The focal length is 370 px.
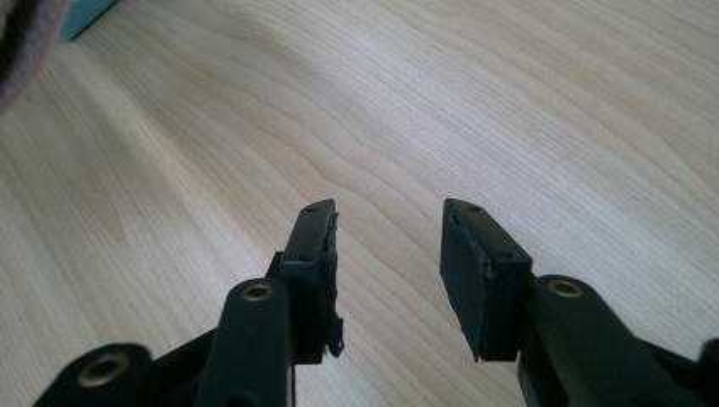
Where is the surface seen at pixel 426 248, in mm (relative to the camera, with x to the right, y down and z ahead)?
(33, 22, 181)

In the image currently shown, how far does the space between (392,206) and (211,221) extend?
100mm

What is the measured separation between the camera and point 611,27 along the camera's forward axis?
202mm

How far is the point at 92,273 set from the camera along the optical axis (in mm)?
205

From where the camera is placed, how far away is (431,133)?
0.199m

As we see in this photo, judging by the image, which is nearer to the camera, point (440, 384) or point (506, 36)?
point (440, 384)

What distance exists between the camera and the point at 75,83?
0.254 metres

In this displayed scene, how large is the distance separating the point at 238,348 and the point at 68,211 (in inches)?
8.99

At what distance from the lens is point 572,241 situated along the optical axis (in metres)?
0.171

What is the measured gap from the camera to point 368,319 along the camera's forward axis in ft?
0.572

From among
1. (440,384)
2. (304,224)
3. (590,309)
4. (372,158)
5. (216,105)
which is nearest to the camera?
(590,309)

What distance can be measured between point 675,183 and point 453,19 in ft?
0.477

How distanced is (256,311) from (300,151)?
15.2cm

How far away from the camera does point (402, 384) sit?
0.537ft

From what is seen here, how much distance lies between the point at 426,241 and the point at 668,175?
11.8cm

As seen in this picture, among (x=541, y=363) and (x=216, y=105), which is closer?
(x=541, y=363)

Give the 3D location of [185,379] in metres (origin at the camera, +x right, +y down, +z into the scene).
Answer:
(-0.030, 0.030, 0.062)

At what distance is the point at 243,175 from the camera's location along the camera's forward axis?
0.686ft

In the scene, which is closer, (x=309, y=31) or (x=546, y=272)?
(x=546, y=272)

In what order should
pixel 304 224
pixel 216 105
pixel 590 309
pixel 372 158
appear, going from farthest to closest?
pixel 216 105 → pixel 372 158 → pixel 304 224 → pixel 590 309

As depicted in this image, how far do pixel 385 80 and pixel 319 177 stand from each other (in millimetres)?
69

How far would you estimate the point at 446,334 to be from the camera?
6.59 inches

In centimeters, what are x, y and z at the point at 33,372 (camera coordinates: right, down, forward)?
(-17.1, 8.9, 19.3)
